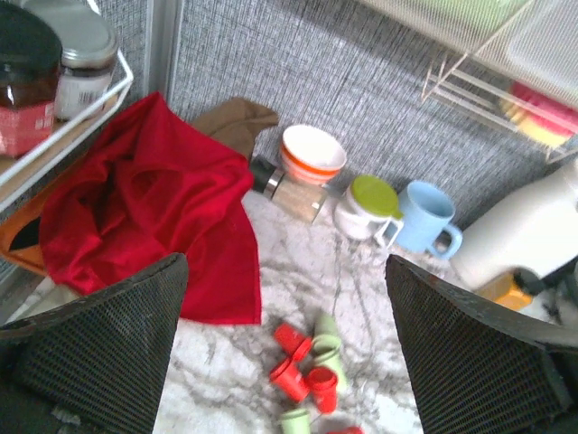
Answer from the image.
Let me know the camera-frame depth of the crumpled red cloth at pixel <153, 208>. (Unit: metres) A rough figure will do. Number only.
0.43
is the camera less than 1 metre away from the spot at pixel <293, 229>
yes
